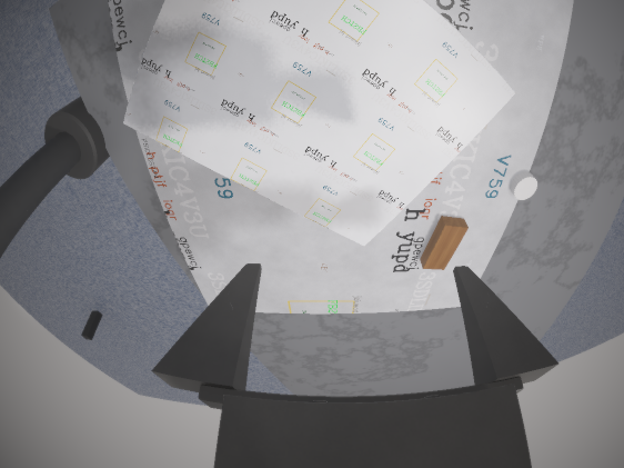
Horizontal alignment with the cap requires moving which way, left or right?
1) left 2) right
2) right
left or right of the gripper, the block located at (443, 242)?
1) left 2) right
2) right
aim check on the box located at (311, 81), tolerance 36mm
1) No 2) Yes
1) No
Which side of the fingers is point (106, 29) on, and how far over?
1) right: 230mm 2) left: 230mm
2) left: 230mm
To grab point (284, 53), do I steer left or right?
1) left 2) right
1) left
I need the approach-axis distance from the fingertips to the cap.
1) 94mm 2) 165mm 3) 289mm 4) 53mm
2) 165mm
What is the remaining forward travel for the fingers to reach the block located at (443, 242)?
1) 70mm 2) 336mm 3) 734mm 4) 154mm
4) 154mm
